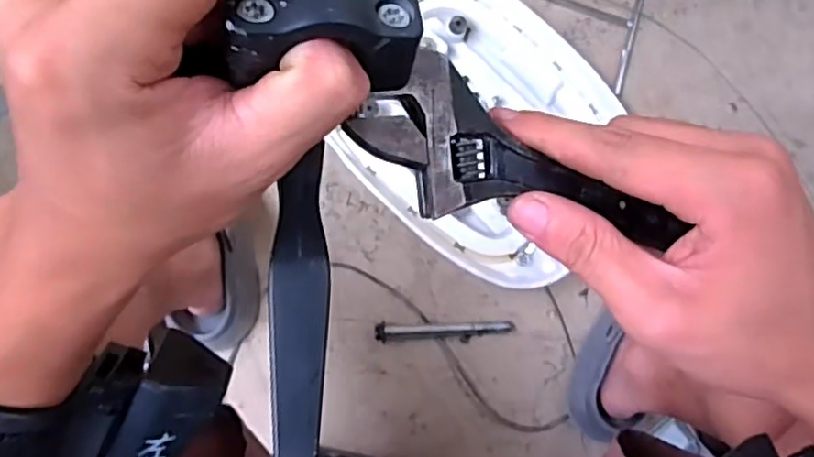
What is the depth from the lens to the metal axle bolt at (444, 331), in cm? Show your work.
Opposite edges: (373, 331), (513, 330)
Actual span across the line of sight ≈ 15.1 cm
Span in the image = √((513 - 373)² + (331 - 330)²) = 140 px
Focal length ≈ 650 px
Depth = focal length · actual span / span in the image = 650 · 15.1 / 140 = 70.1 cm
